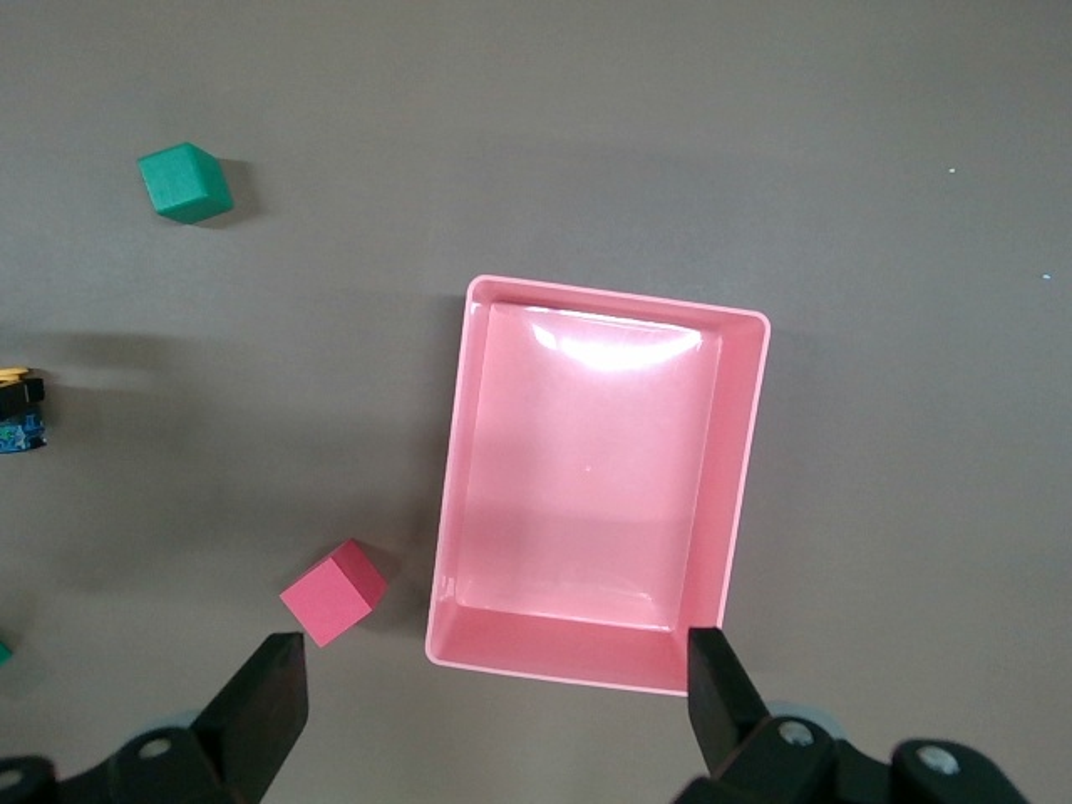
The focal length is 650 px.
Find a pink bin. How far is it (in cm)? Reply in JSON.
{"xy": [600, 431], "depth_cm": 61.3}
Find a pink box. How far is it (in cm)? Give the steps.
Position in the image: (340, 590)
Edge pixels: (301, 621), (372, 565)
Size in pixels = √((372 − 301)² + (621 − 565)²) = 90 px
True size ≈ 7.7 cm
Distance = focal length × true size / size in pixels = 650 × 7.7 / 90 = 55.6 cm
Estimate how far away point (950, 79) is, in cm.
58.3
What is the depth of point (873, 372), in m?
0.607
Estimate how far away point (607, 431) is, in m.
0.613
